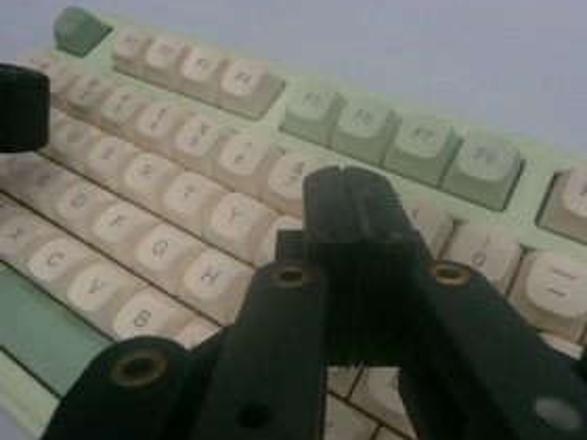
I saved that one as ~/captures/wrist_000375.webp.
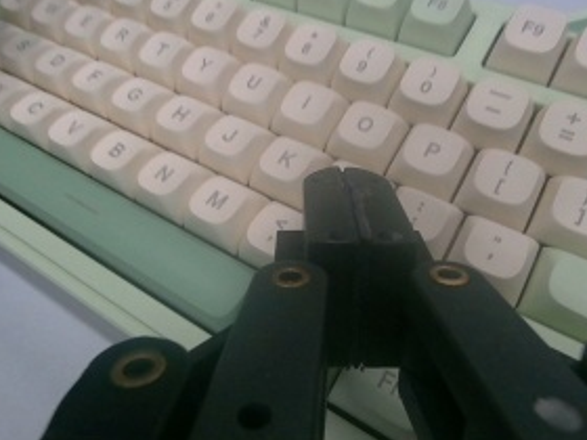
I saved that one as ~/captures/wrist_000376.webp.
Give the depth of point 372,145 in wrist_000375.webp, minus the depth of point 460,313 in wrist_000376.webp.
2.9 in
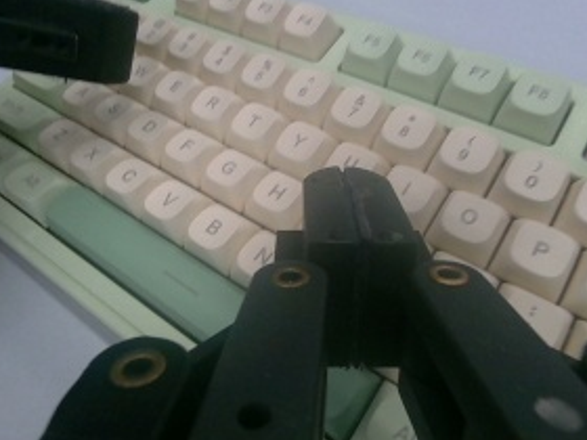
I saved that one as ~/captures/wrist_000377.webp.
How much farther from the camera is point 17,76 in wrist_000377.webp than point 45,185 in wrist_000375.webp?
1.2 in
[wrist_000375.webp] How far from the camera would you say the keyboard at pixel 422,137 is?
5.2 in
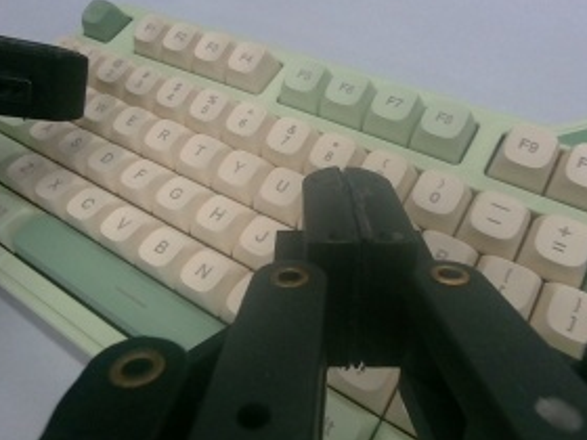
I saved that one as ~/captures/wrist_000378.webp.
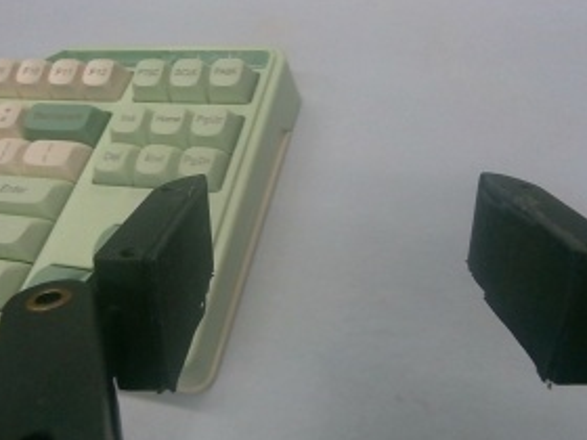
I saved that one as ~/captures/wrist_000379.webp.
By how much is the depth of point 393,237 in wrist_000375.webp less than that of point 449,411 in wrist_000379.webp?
2.8 in
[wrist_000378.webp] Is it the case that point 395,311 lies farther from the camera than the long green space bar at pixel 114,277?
no
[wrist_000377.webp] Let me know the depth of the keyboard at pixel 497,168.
5.0 in
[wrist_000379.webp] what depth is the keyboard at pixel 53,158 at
7.6 in
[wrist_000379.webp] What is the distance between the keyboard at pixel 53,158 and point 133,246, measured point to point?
5.7 in
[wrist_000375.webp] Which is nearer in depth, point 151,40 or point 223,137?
point 223,137
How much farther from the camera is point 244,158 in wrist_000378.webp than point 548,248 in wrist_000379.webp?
3.5 in
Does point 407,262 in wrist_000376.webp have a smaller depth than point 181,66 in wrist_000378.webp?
yes
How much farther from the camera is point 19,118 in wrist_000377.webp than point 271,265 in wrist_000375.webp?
3.9 in
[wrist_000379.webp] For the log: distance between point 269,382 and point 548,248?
4.5 in
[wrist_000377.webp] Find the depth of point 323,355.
2.5 in
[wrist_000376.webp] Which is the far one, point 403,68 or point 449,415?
point 403,68
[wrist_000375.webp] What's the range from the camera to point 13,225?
5.9 in
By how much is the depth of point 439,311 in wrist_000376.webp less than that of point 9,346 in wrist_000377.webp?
3.7 in
